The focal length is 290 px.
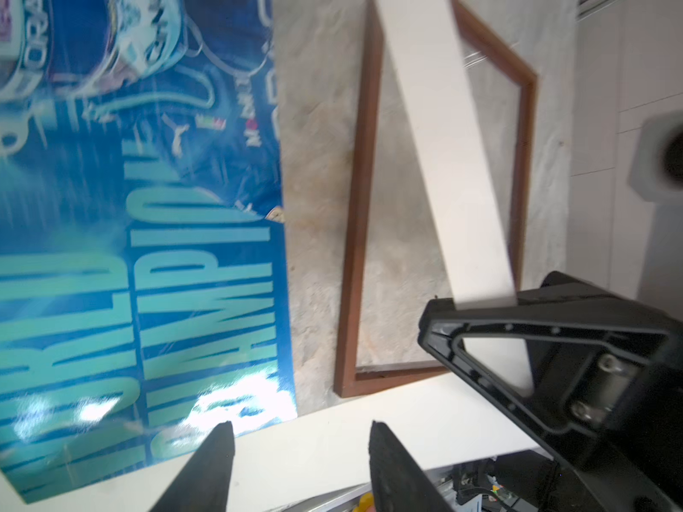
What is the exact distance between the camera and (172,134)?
0.637 ft

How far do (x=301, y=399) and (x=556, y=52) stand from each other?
0.688m

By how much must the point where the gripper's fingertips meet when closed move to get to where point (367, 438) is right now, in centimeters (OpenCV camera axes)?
(3.0, 5.3, 9.0)

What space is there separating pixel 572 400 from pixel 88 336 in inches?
10.48

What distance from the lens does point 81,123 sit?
0.162 meters

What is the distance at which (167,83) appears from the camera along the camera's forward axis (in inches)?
7.58

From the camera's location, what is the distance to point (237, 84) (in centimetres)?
22.3

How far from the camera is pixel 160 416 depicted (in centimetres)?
18.8

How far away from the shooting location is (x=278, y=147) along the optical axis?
246mm

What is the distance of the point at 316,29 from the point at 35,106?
0.224 meters

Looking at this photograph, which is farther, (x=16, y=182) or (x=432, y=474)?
(x=432, y=474)

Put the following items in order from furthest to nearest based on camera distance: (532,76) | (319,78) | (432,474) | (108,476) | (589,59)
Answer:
(589,59) > (532,76) > (432,474) > (319,78) > (108,476)

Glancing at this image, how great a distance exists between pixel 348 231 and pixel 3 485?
299 millimetres

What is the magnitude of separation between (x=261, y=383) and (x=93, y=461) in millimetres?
122

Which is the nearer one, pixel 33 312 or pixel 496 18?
pixel 33 312

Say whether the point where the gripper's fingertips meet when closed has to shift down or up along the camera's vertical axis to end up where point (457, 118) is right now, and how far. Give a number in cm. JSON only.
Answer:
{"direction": "up", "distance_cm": 11.0}

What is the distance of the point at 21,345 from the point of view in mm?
143

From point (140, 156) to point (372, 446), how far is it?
0.211m

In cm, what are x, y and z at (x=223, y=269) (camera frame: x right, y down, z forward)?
(-9.5, 1.0, 21.7)

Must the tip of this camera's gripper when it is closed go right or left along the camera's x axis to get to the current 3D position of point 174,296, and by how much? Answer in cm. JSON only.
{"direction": "left", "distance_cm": 10.9}

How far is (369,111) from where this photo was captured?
0.304 metres

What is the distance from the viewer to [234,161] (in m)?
0.222

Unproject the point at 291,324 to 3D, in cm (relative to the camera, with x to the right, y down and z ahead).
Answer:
(-4.7, 5.9, 25.6)

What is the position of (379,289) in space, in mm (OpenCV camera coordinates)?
(40, 37, 326)

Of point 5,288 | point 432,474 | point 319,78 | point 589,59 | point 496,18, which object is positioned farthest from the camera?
point 589,59

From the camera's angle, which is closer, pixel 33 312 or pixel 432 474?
pixel 33 312

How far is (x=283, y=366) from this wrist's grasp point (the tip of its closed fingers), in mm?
169
